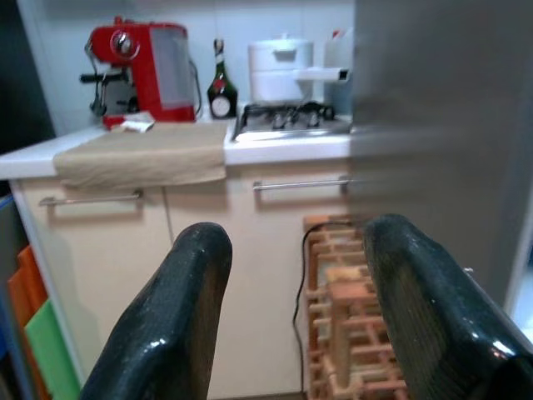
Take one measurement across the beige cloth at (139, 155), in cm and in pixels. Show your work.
Real span ≈ 33.1 cm
Opposite edges: (53, 162), (223, 150)
Apparent span = sqrt((223 - 53)^2 + (162 - 150)^2) = 170 px
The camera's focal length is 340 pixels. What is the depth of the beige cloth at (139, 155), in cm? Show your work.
Distance from the camera = focal length * real span / apparent span = 340 * 33.1 / 170 = 66.2 cm
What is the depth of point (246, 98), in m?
1.15
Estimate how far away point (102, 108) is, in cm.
98.2
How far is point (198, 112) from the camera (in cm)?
111.0
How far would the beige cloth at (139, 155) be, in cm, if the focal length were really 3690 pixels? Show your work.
Distance from the camera = focal length * real span / apparent span = 3690 * 33.1 / 170 = 718.5 cm
